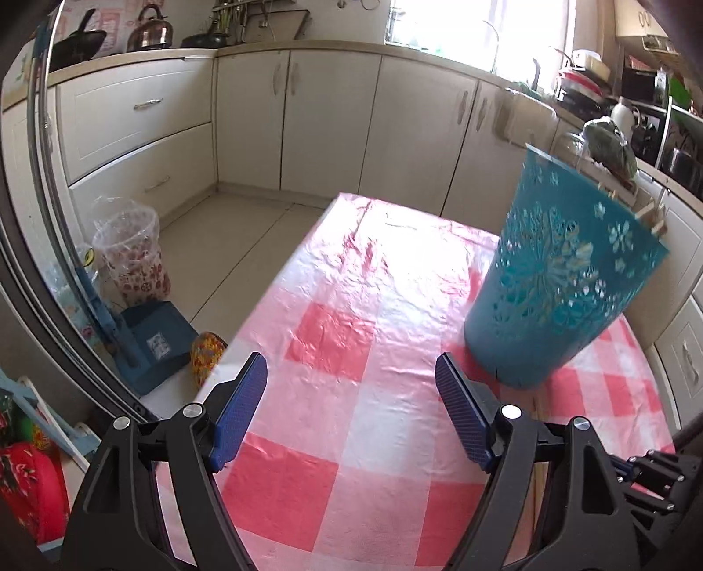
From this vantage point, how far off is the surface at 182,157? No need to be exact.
Approximately 36 in.

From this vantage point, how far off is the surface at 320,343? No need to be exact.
Approximately 7 in.

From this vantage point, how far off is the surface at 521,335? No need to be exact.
Approximately 6 in.

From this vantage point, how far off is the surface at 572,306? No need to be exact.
Approximately 5 in.

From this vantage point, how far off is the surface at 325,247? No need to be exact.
Approximately 11 in.

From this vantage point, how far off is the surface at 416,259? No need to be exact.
Approximately 11 in.

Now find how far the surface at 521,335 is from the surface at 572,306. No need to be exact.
Approximately 2 in.

